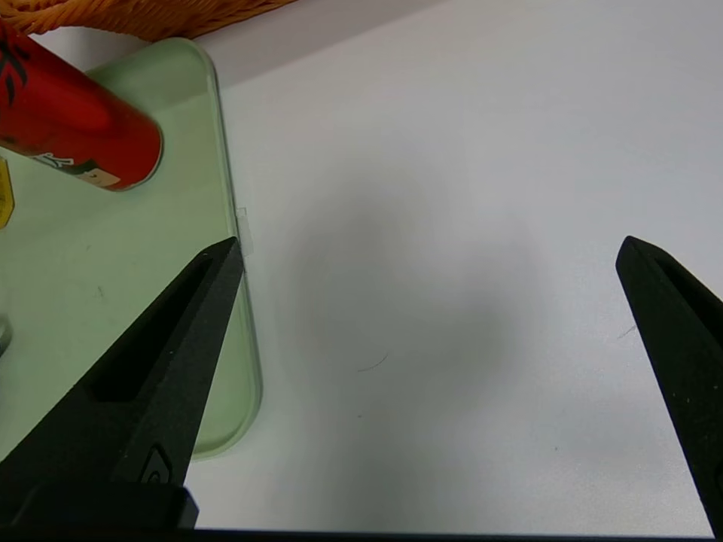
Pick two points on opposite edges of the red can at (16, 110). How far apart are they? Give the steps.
Real size ≈ 5.2 cm
Edge pixels: (1, 145), (43, 48)
Size in pixels = √((43 - 1)² + (145 - 48)²) = 106 px
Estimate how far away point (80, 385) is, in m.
0.079
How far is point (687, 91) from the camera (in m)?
0.251
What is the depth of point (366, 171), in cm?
28.7
